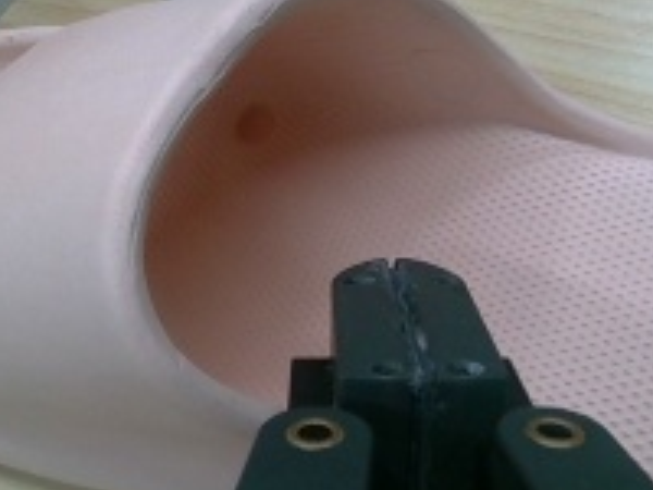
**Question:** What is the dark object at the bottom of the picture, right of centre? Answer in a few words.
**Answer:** A robot-style gripper

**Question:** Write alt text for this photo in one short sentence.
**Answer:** A closed black gripper is held over the opening of a pale pink slipper.

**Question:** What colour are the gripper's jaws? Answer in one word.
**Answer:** Black

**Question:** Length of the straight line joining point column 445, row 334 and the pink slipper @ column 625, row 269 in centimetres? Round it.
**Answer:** 6

